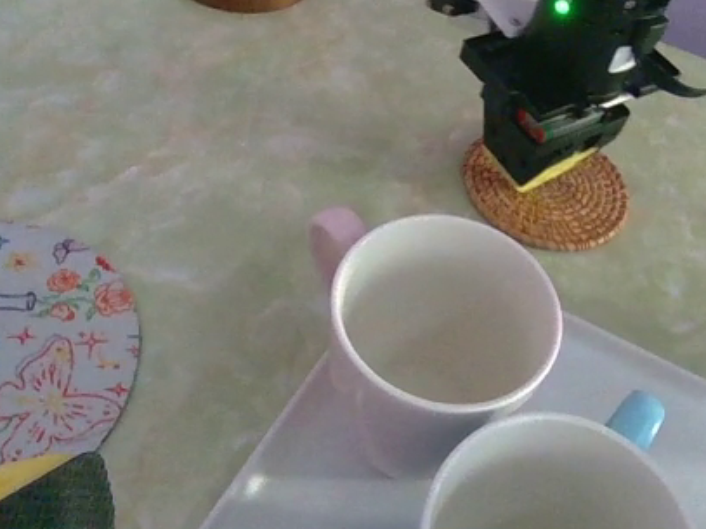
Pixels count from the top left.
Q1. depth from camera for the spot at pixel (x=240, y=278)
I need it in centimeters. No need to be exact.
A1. 37 cm

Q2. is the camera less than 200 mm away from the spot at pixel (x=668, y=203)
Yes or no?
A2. no

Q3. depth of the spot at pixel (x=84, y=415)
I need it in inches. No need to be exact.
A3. 12 in

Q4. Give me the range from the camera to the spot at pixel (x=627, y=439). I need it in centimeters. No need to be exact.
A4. 21 cm

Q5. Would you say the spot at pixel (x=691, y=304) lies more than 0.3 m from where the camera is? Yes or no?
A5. yes

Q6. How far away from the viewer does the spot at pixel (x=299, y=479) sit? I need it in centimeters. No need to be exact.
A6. 30 cm

